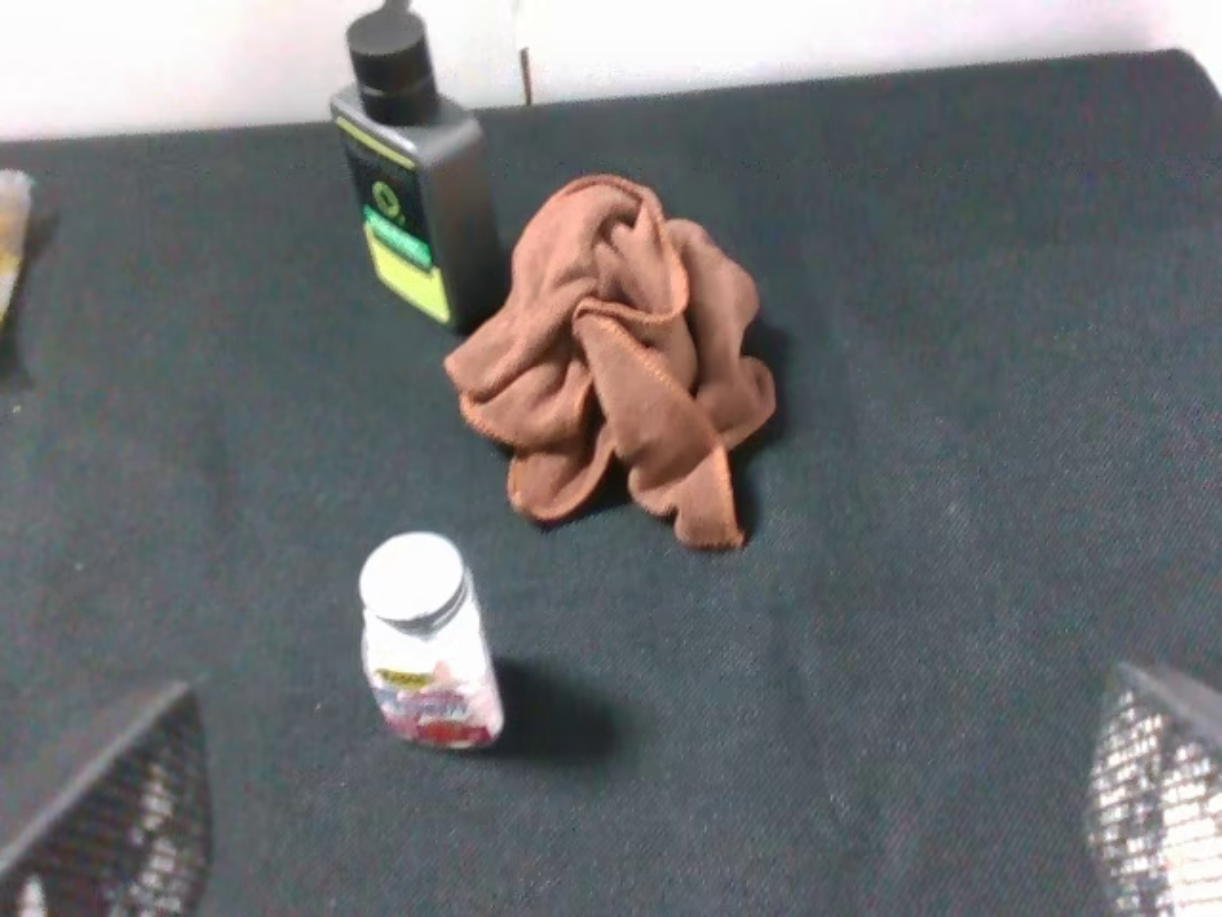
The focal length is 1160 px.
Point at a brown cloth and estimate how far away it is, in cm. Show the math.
Position in the image: (608, 358)
Endpoints: (581, 502), (654, 198)
Size in pixels = sqrt((654 - 581)^2 + (502 - 198)^2) = 313 px
True size: about 12.5 cm
Depth = focal length * true size / size in pixels = 1160 * 12.5 / 313 = 46.3 cm
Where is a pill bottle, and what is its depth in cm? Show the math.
Position in the image: (426, 658)
Endpoints: (363, 658), (481, 631)
Size in pixels = sqrt((481 - 363)^2 + (658 - 631)^2) = 121 px
True size: about 3.9 cm
Depth = focal length * true size / size in pixels = 1160 * 3.9 / 121 = 37.4 cm
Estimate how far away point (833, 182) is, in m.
0.61
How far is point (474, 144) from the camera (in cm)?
48.2
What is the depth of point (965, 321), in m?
0.54
